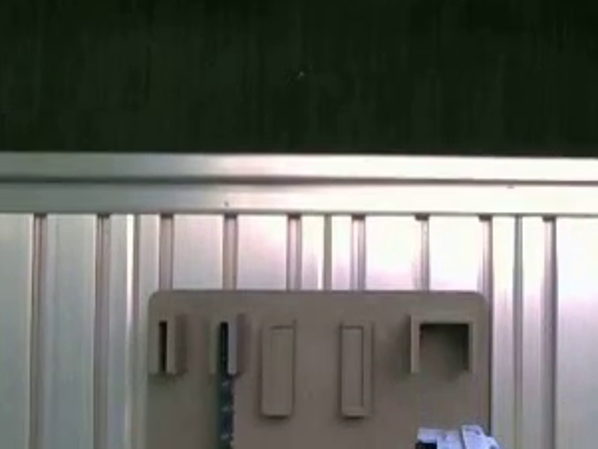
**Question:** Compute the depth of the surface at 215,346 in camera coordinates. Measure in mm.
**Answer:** about 474 millimetres

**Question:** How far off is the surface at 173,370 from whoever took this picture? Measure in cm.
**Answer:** about 46.9 centimetres

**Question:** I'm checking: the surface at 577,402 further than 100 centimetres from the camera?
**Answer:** no

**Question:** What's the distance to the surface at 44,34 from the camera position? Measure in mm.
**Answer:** about 1423 millimetres

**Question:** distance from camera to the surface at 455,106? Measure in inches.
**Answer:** about 51.6 inches

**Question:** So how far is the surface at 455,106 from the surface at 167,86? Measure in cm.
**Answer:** about 48.1 centimetres

